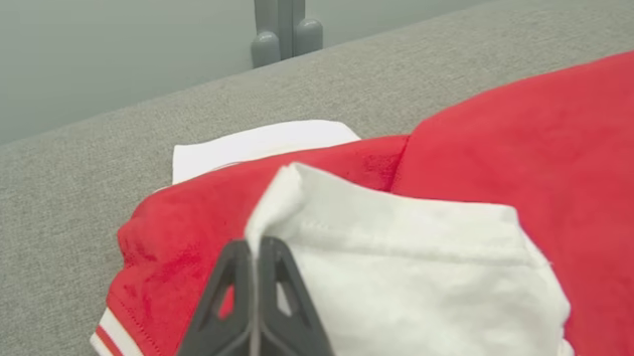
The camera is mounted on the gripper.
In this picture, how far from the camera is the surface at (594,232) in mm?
236 millimetres.
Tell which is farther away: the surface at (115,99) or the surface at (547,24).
The surface at (115,99).
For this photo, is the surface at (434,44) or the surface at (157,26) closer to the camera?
The surface at (434,44).
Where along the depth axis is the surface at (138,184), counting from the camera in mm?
277 millimetres.
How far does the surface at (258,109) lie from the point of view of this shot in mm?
343 millimetres.
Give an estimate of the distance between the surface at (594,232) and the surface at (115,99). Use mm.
558 millimetres.
